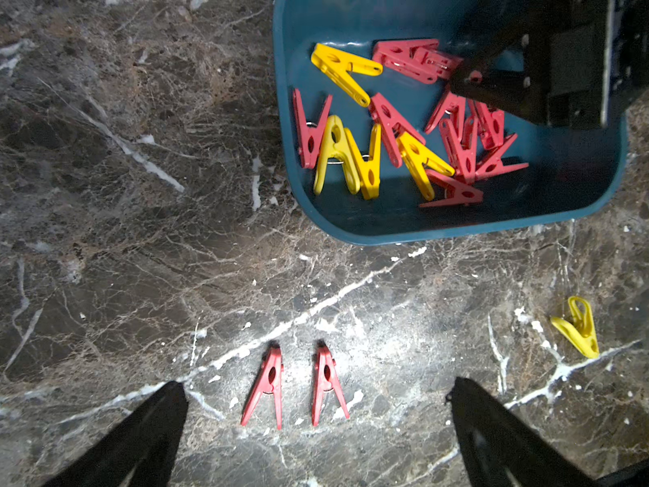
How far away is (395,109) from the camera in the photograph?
219 mm

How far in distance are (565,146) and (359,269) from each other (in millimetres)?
193

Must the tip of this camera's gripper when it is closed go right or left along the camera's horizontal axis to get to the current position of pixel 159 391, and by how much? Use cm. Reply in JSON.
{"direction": "left", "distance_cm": 4.9}

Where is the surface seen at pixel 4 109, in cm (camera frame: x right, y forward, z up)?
(-21.6, 17.3, 8.4)

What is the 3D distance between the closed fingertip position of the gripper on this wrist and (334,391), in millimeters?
135

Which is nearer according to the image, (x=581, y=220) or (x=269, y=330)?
(x=269, y=330)

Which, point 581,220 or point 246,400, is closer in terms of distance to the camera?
point 246,400

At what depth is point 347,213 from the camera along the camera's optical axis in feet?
0.717

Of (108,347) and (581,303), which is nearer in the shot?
(108,347)

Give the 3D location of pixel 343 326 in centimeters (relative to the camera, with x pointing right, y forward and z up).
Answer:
(1.5, 22.9, -6.4)

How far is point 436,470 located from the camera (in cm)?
25.2

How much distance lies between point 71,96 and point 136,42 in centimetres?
5.8

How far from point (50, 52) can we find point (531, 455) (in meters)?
0.311

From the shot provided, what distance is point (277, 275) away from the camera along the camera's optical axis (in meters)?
0.216

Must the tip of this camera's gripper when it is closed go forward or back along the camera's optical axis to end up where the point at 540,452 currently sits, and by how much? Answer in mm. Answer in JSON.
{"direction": "back", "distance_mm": 31}

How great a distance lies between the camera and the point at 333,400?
0.753ft

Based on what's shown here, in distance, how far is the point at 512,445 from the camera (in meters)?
0.070

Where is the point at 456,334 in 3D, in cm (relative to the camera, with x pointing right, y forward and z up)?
(11.8, 25.2, -7.6)

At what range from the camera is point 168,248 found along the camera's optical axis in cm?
19.9

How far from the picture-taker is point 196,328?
0.205 meters

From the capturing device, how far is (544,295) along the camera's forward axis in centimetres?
27.2

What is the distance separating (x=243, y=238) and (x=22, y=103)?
16.9 cm

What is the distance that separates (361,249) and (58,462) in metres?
0.262

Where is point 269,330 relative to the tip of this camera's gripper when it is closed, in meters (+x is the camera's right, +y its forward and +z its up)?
(-0.040, 0.120, -0.016)

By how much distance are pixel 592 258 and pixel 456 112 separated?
201mm
